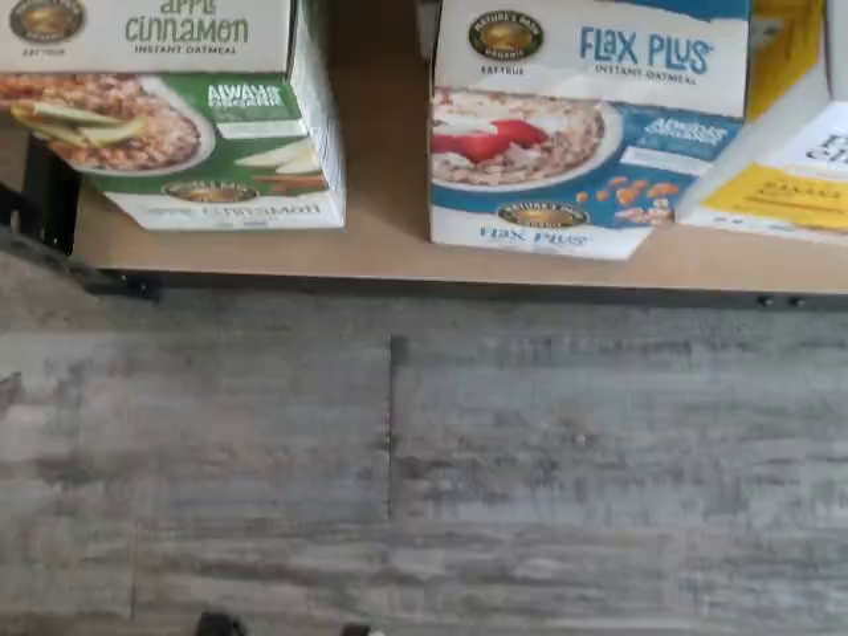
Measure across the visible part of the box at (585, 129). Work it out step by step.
True span ≈ 12.4 cm
Endpoints: (431, 129), (737, 129)
Span in pixels = 737 - 431 = 306 px
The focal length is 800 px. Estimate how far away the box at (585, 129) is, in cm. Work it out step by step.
Distance = focal length * true span / span in pixels = 800 * 12.4 / 306 = 32.4 cm
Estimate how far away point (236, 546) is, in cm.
57.0
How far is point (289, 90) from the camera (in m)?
0.32
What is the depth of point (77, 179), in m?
0.51
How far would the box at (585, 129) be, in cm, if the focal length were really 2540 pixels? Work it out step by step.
Distance = focal length * true span / span in pixels = 2540 * 12.4 / 306 = 102.9 cm
